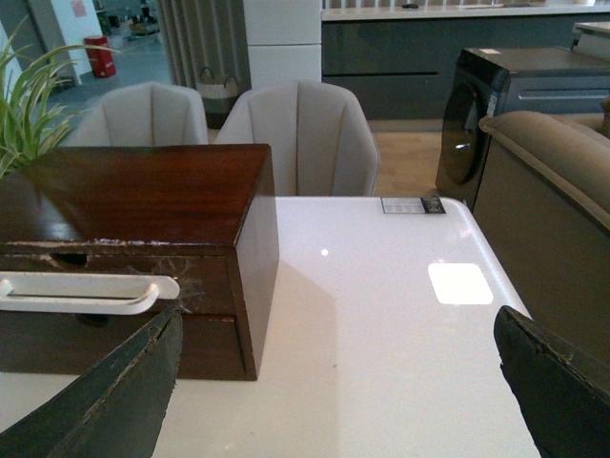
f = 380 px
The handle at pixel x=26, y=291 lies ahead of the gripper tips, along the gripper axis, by 22.1cm.
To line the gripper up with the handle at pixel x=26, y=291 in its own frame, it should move 28.9cm left and 17.0cm down.
